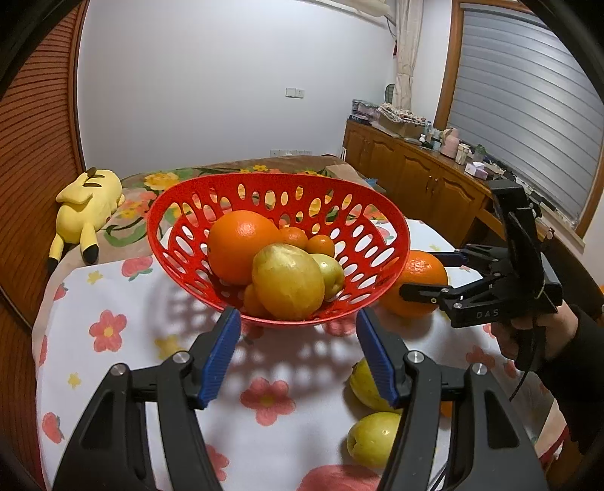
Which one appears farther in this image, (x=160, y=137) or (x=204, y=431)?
(x=160, y=137)

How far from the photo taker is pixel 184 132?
5.109 ft

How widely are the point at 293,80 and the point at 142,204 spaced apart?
5.302ft

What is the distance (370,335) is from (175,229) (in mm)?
201

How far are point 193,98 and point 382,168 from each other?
5.431ft

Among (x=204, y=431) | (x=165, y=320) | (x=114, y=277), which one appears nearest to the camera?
(x=204, y=431)

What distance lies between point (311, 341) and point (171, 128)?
1975 mm

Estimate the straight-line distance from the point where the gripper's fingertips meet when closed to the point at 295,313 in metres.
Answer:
0.050

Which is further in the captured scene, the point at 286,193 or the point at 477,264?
the point at 286,193

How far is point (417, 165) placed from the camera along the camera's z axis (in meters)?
1.419

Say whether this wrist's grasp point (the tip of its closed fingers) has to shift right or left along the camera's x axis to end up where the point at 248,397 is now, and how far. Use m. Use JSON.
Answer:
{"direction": "left", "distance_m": 0.044}

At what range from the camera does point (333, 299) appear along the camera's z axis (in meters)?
0.234

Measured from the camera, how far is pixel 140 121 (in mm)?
1310

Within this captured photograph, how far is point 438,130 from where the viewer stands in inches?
57.75

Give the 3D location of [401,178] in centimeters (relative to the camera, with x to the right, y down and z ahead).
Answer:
(76.9, -54.9, 159.4)

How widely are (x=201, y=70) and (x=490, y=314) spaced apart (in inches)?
80.88

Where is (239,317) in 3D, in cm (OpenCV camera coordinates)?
(-3.1, 3.4, 11.4)

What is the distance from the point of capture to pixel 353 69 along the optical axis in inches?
65.44

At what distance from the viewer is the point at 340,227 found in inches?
11.43

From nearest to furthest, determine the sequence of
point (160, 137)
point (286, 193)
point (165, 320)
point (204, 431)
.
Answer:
point (204, 431)
point (165, 320)
point (286, 193)
point (160, 137)

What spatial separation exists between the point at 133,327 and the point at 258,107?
6.493 feet

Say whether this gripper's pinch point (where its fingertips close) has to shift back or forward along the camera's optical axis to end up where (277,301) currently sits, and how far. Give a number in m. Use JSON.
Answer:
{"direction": "forward", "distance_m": 0.045}

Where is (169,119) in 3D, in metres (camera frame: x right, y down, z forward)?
(-1.048, -1.053, 1.427)

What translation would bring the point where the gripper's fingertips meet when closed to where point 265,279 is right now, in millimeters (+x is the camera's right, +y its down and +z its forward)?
(-27, -12, 48)

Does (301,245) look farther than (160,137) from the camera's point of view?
No

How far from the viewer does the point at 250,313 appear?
0.218 meters

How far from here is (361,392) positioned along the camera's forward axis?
15.3cm
